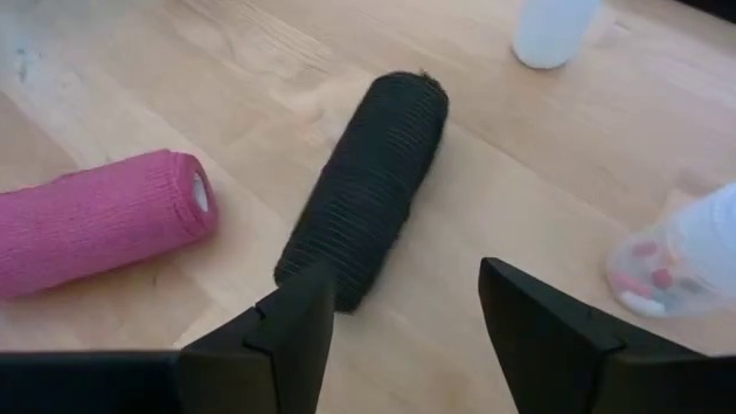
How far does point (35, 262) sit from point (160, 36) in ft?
0.516

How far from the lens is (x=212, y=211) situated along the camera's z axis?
0.164 meters

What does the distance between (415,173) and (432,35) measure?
0.117 metres

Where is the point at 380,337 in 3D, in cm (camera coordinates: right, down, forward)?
(0.5, 5.2, 15.0)

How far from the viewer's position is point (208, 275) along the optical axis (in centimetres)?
16.6

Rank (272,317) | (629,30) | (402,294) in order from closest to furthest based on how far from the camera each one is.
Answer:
(272,317) → (402,294) → (629,30)

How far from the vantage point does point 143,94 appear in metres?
0.215

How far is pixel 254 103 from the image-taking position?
20.8 centimetres

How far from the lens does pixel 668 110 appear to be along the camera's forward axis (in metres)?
0.190

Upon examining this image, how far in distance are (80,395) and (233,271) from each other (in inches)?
5.26

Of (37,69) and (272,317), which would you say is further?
(37,69)

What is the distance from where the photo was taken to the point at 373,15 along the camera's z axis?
0.234m

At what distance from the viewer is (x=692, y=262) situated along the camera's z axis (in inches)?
4.66

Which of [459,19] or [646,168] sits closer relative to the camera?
[646,168]

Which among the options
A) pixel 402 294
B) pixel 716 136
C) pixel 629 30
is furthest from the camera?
pixel 629 30

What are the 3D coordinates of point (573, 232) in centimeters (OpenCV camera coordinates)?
(9.0, 1.1, 16.5)

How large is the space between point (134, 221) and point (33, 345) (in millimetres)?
73

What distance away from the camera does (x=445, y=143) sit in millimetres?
189

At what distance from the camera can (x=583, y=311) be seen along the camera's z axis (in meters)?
0.072

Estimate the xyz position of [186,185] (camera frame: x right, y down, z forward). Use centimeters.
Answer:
(-7.3, -0.9, 15.2)

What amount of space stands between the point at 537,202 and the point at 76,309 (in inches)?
8.19

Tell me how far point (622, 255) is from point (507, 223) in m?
0.046

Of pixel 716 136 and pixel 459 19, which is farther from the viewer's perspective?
pixel 459 19
